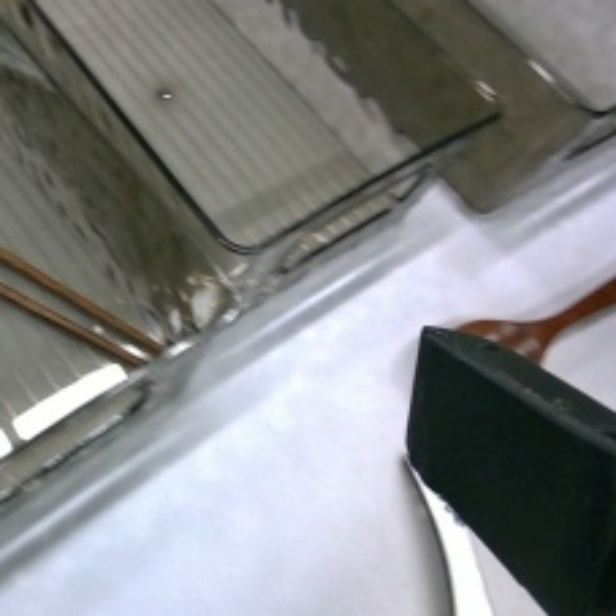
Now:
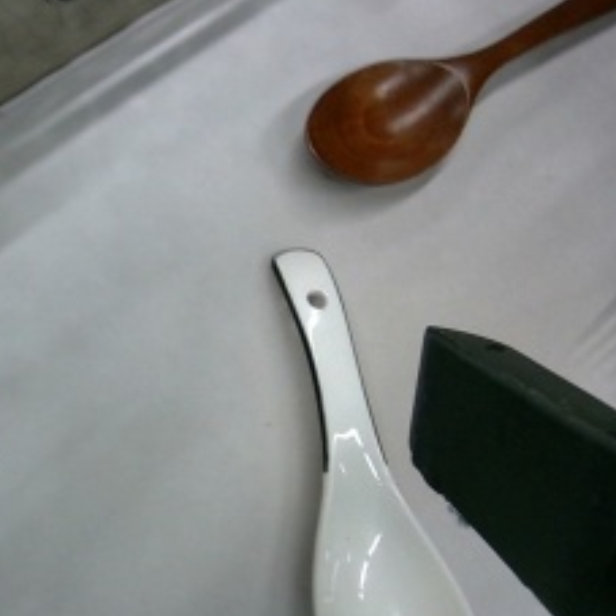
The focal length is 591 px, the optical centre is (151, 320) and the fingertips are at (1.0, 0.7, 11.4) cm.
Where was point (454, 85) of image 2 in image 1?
[532, 344]
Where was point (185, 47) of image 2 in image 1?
[338, 295]
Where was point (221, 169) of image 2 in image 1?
[365, 387]
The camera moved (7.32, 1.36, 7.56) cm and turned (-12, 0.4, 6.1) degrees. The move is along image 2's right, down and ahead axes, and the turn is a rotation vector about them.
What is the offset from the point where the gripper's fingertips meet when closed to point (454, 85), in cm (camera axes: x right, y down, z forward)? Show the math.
Match in image 1: (532, 344)
Lens distortion: small
Without the rotation = (532, 344) rotated by (12, -0.4, -6.1) degrees = (528, 178)
Disparity in y = 178 − 85 = 93 px
Pixels from centre = 178 − 320 = -142 px
Depth = (focal length × move down − pixels from centre × move ahead) ÷ disparity = (591 × 1.36 − (-142) × 7.56) ÷ 93 = (803.76 − (-1073.52)) ÷ 93 = 1877.28 ÷ 93 = 20.2 cm
Right of the camera = (x − centre x) × depth ÷ focal length = (454 − 151) × 20.2 ÷ 591 = 10.4 cm
Down from the camera = (y − centre y) × depth ÷ focal length = (85 − 320) × 20.2 ÷ 591 = -8.0 cm
From the fingertips = (right, down, depth) − fingertips = (10.4, -8.0, 20.2) − (1.0, 0.7, 11.4) = (9.4, -8.7, 8.8) cm
If I closed now, would that point be between the fingertips? no
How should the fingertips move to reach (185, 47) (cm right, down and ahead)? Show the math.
Match in image 1: (338, 295)
Lens distortion: small
Without the rotation = (338, 295) rotated by (12, -0.4, -6.1) degrees = (329, 148)
Disparity in x = 329 − 185 = 144 px
Pixels from centre = 329 − 151 = 178 px
Depth = (focal length × move right − pixels from centre × move ahead) ÷ disparity = (591 × 7.32 − 178 × 7.56) ÷ 144 = (4326.12 − 1345.68) ÷ 144 = 2980.44 ÷ 144 = 20.7 cm
Right of the camera = (x − centre x) × depth ÷ focal length = (185 − 151) × 20.7 ÷ 591 = 1.2 cm
Down from the camera = (y − centre y) × depth ÷ focal length = (47 − 320) × 20.7 ÷ 591 = -9.6 cm
From the fingertips = (right, down, depth) − fingertips = (1.2, -9.6, 20.7) − (1.0, 0.7, 11.4) = (0.2, -10.3, 9.3) cm
If I closed now, would that point be between the fingertips? no
